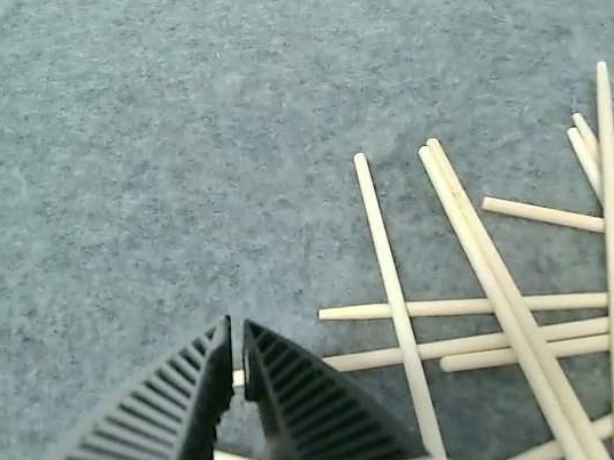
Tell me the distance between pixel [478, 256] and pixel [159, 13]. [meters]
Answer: About 0.218 meters apart.
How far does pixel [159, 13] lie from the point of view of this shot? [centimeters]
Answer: That's 29.0 centimeters.
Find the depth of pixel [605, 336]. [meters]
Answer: 0.173 meters.
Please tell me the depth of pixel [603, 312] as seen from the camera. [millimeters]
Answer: Close to 181 millimeters.
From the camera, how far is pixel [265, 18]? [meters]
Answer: Estimated at 0.283 meters.
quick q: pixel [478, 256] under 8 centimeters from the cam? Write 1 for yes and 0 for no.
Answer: 0
